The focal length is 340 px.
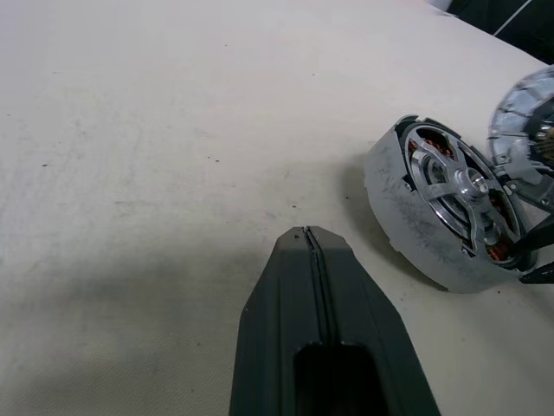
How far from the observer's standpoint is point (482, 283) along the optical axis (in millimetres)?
156

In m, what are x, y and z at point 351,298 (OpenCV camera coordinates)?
(0.015, 0.017, 0.065)

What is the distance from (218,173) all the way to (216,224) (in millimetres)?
36

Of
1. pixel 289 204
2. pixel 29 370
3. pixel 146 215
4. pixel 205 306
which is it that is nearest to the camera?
pixel 29 370

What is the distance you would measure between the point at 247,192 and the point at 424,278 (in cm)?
9.9

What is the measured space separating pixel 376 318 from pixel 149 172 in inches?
5.58

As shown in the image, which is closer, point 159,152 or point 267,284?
point 267,284

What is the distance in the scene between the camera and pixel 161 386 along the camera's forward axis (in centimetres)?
10.6

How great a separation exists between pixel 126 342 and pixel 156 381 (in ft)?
0.055

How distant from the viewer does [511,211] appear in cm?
18.6

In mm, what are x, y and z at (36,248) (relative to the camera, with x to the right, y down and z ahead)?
(-91, 16, 129)

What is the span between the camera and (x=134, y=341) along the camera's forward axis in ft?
0.372

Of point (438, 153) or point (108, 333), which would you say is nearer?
point (108, 333)

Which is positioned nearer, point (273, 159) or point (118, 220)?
point (118, 220)

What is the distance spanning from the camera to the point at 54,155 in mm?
165

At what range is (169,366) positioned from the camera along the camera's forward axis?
0.110 meters

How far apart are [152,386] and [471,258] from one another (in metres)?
0.136

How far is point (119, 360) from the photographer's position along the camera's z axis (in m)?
0.108

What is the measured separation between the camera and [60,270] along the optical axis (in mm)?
124

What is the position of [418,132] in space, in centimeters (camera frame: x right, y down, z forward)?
(7.6, -4.0, 18.1)

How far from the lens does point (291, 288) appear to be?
0.065 metres

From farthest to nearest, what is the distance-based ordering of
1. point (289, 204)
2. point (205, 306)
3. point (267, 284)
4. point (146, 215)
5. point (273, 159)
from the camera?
point (273, 159) > point (289, 204) > point (146, 215) > point (205, 306) > point (267, 284)

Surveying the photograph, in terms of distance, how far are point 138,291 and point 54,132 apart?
4.27 inches
